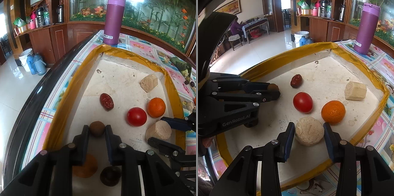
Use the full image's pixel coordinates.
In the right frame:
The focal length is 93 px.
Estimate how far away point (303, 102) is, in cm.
13.2
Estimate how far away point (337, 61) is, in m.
0.211
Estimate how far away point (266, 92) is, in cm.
12.9
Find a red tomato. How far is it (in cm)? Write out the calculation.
Pixel: (303, 102)
Edge pixels: (292, 102), (313, 102)
Apparent size = 313 - 292 = 21 px
Real size ≈ 3.0 cm
Depth = focal length * real size / apparent size = 93 * 3.0 / 21 = 13.3 cm
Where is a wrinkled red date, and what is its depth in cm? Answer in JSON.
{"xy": [296, 80], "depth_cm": 16.7}
